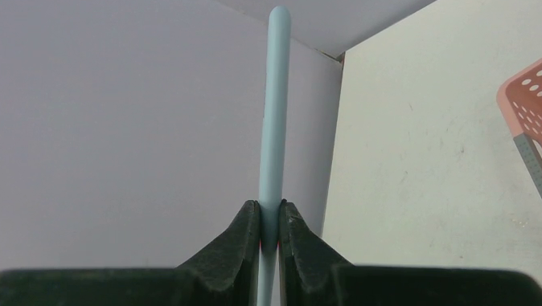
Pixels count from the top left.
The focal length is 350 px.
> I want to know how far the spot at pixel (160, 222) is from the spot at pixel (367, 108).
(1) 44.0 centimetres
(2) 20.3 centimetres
1
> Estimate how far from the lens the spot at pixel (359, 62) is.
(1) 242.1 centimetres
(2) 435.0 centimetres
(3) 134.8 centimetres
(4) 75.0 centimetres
4
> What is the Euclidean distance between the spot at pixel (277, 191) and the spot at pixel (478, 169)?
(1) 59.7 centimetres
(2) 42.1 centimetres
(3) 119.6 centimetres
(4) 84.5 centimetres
2
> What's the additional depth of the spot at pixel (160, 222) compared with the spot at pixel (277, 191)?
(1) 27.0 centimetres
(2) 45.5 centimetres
2
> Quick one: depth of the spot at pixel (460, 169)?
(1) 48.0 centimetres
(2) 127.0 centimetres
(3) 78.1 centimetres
1
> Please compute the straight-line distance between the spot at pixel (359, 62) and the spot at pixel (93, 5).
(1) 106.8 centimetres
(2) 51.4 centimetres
2
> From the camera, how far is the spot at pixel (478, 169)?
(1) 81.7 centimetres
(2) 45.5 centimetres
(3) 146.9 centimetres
2
